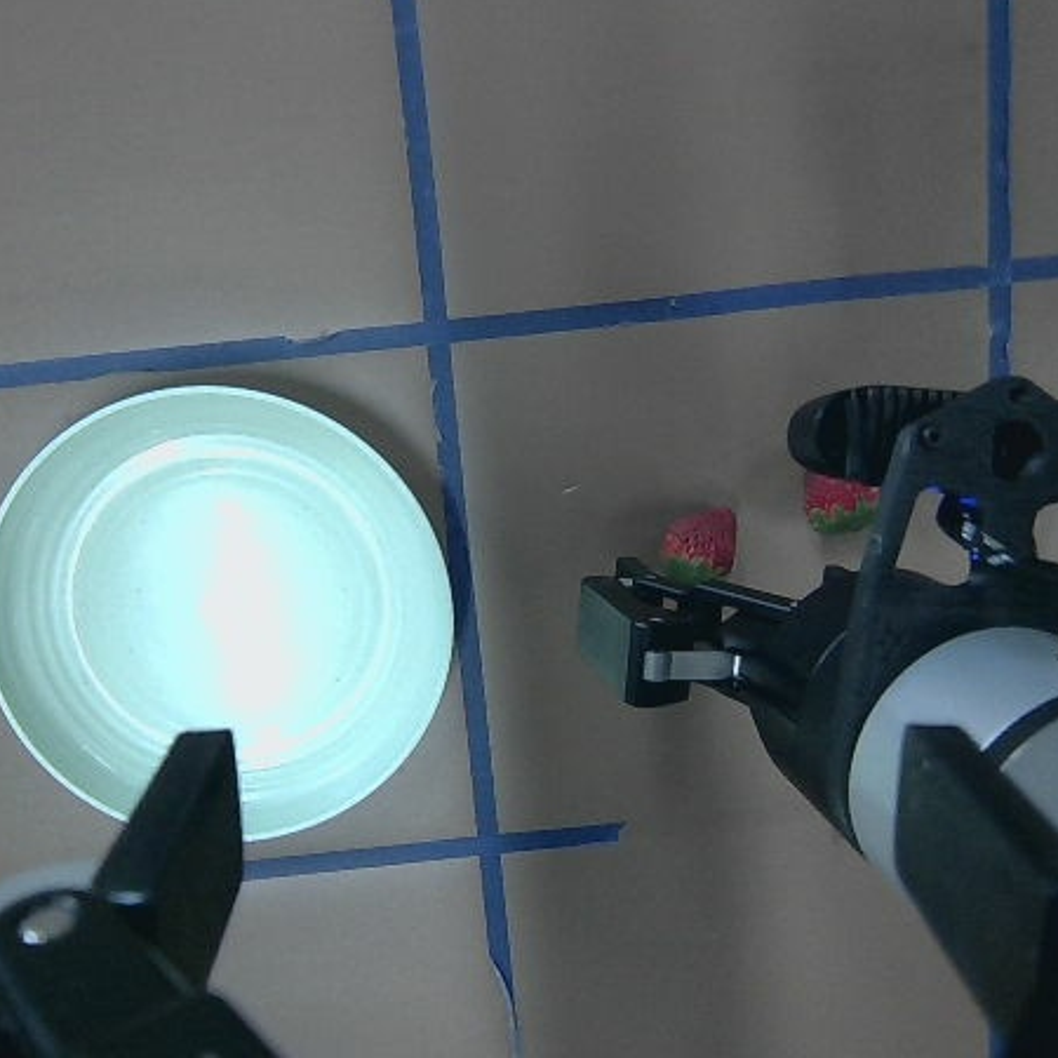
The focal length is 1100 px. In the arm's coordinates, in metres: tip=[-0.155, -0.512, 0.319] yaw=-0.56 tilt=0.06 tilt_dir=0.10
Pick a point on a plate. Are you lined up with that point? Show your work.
Plate: at (210, 558)
Spot straight below the gripper: (498, 455)
Error right in the image ≈ -0.123 m
Error up in the image ≈ -0.041 m
Image right, in the arm's axes = (cos(yaw), sin(yaw)) = (cos(-0.56), sin(-0.56)) = (0.847, -0.531)
Image up, in the arm's axes = (-sin(yaw), cos(yaw)) = (0.531, 0.847)
Move = error right × image right + error up × image up = -0.123 × (0.847, -0.531) + (-0.041) × (0.531, 0.847) = (-0.126, 0.031) m
New position = tip + move = (-0.155, -0.512) + (-0.126, 0.031) = (-0.281, -0.481) m
Length of the move = √((-0.126)² + 0.031²) = 0.130 m
Lined up (within 0.02 m)? 0.130 ≥ 0.02, so no
